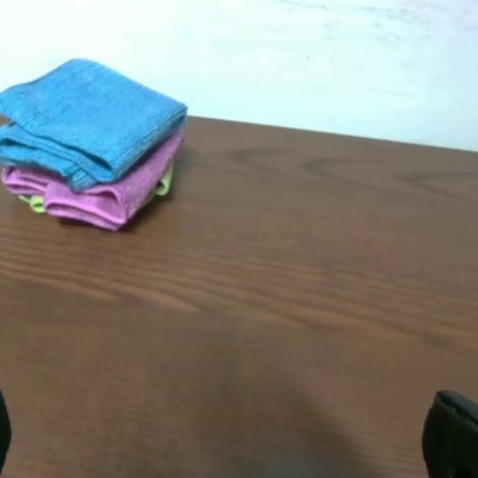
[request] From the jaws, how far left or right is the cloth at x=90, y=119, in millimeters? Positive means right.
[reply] -102
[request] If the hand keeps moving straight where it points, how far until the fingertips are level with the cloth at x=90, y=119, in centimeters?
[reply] 31.6
